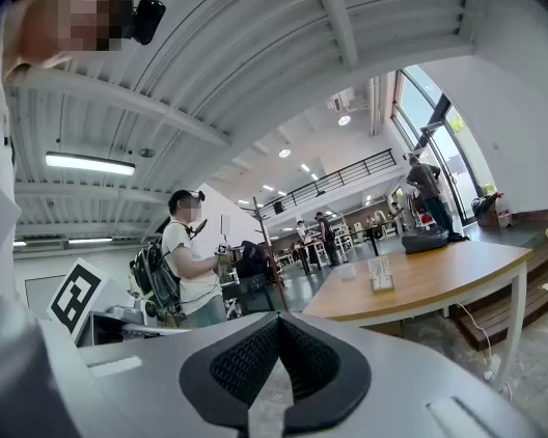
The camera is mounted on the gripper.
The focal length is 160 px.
**Question:** Determine whether the card holder at <381, 273> is positioned at a distance of less than 100 centimeters from the camera.
[A] No
[B] Yes
**Answer:** B

**Question:** Work out how far pixel <284, 91> is from the camera's viewpoint.
[A] 100 centimeters
[B] 167 centimeters
**Answer:** B

**Question:** What's the depth to pixel <157, 174>?
[A] 236 centimeters
[B] 516 centimeters
[C] 1129 centimeters
[D] 108 centimeters
**Answer:** A

**Question:** How far away from the viewer does pixel <175, 179> sit?
[A] 387 centimeters
[B] 121 centimeters
[C] 262 centimeters
[D] 178 centimeters
**Answer:** C

**Question:** Let me know the depth of pixel <184, 134>.
[A] 186 centimeters
[B] 49 centimeters
[C] 95 centimeters
**Answer:** A

